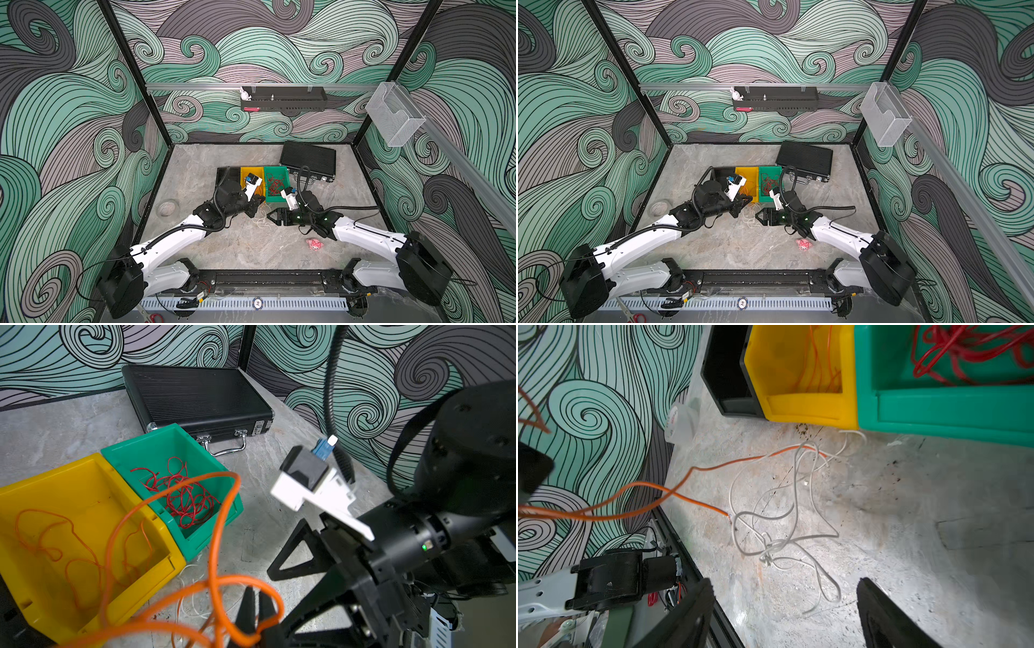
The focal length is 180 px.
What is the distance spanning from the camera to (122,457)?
0.869ft

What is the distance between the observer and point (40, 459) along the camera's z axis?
295mm

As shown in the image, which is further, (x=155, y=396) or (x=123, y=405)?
(x=123, y=405)

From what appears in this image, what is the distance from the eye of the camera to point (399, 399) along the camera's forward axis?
506 millimetres

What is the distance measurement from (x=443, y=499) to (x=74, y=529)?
1.342 feet

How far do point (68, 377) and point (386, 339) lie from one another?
75.8cm

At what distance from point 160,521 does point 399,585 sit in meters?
0.23

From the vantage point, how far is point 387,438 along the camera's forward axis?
0.56 metres

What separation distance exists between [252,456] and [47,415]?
1.328ft

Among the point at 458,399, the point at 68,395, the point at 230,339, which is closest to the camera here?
the point at 458,399

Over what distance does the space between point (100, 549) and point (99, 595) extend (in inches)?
2.22

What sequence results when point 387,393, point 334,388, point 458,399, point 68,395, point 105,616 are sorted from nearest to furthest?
point 458,399 < point 105,616 < point 68,395 < point 387,393 < point 334,388

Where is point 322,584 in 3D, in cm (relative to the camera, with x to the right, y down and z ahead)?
(5.0, 6.5, 13.5)

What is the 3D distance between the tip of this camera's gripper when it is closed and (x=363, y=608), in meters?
0.08

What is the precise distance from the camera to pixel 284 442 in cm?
51.5

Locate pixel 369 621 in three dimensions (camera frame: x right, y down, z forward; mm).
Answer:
(74, 79, 117)

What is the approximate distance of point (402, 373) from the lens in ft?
1.57

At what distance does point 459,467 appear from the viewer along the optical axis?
109 millimetres

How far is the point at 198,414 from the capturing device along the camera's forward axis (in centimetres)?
36.9

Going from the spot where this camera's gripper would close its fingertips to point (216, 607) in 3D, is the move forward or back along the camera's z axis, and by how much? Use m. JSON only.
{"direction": "back", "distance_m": 0.024}

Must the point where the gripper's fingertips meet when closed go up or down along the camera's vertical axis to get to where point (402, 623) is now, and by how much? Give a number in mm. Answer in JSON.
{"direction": "down", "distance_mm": 37}

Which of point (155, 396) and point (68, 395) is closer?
point (155, 396)

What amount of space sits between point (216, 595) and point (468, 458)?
0.15 metres

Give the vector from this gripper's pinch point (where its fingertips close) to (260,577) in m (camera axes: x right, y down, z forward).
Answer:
(0.011, 0.079, 0.200)

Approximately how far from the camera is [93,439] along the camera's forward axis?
343 millimetres

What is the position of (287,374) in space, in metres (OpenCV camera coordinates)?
(0.123, -0.395, 0.658)
